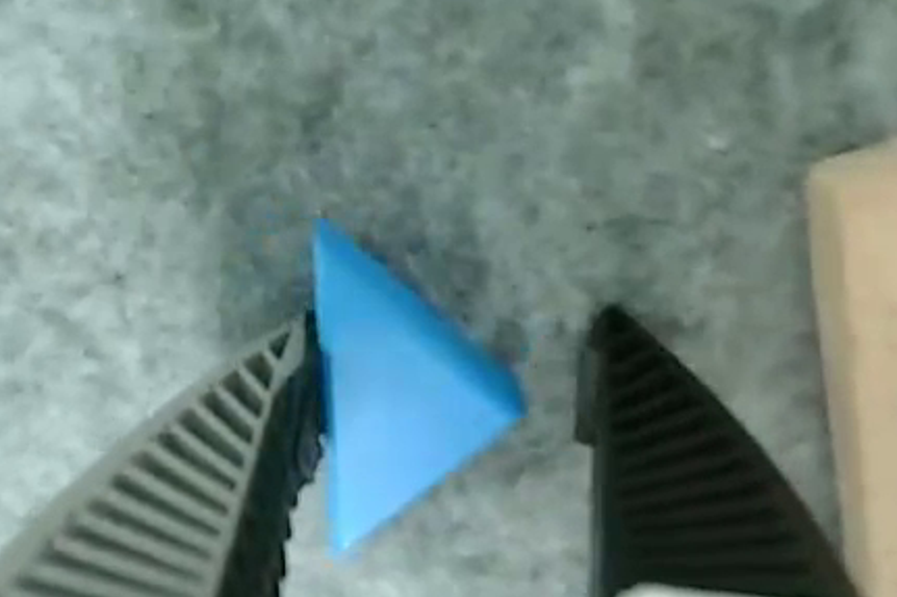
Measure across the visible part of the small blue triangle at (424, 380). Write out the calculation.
Physical size ≈ 2.4 cm
Opposite edges: (325, 387), (514, 375)
Size in pixels = √((514 − 325)² + (387 − 375)²) = 189 px
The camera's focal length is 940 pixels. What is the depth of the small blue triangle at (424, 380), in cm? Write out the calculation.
Distance = focal length × physical size / size in pixels = 940 × 2.4 / 189 = 11.9 cm
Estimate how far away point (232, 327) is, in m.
0.119
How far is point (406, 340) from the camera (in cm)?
11.2
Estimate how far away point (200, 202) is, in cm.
11.2
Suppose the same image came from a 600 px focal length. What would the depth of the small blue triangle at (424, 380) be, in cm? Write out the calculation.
Distance = focal length × physical size / size in pixels = 600 × 2.4 / 189 = 7.6 cm
